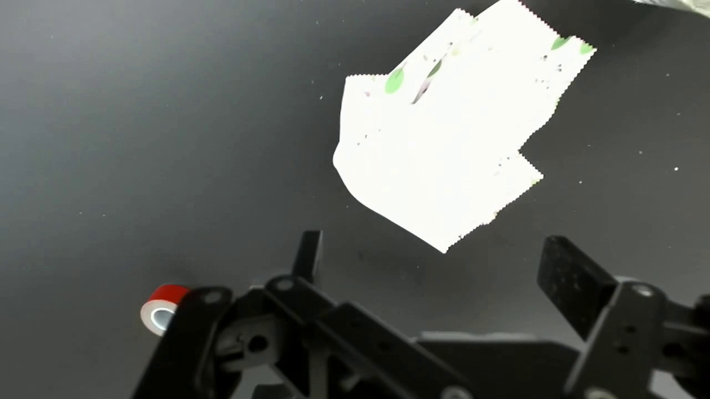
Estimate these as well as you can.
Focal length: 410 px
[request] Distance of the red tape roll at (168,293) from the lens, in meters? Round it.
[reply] 0.40 m
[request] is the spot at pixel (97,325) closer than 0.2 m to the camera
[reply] no
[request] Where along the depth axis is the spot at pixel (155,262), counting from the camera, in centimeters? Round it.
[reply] 40 cm
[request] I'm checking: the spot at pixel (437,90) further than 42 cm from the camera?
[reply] no
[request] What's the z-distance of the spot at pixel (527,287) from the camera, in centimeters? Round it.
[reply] 38 cm
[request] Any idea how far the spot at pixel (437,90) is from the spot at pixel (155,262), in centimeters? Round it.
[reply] 31 cm
